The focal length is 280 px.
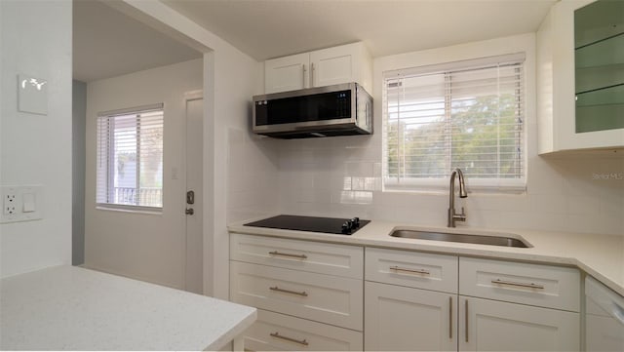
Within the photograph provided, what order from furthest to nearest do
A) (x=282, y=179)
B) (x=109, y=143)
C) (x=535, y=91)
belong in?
(x=109, y=143)
(x=282, y=179)
(x=535, y=91)

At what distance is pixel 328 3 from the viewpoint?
1.52 meters

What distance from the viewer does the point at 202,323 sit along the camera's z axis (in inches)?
25.1

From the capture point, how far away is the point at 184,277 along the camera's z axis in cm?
263

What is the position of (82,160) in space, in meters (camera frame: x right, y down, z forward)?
(-2.75, -0.19, 3.35)

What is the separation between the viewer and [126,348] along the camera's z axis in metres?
0.54

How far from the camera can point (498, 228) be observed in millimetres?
1864

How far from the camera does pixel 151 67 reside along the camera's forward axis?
282cm

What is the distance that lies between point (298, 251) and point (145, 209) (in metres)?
2.02

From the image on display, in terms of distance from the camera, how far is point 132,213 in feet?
9.71

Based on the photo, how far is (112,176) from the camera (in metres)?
3.20

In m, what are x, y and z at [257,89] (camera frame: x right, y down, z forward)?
(-0.45, -0.71, 2.30)

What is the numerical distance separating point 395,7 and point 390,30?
0.83 feet

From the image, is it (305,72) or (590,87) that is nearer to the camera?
(590,87)

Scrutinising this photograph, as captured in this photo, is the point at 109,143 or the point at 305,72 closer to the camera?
the point at 305,72

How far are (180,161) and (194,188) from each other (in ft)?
1.03

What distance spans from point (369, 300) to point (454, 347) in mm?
460

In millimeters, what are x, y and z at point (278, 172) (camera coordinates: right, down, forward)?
(-305, -35, 2531)

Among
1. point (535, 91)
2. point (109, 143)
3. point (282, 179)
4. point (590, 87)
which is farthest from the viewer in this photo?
point (109, 143)

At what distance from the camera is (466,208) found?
1.95 m

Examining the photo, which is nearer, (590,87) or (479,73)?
(590,87)

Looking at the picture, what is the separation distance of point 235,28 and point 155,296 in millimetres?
1648

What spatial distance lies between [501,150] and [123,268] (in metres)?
3.71
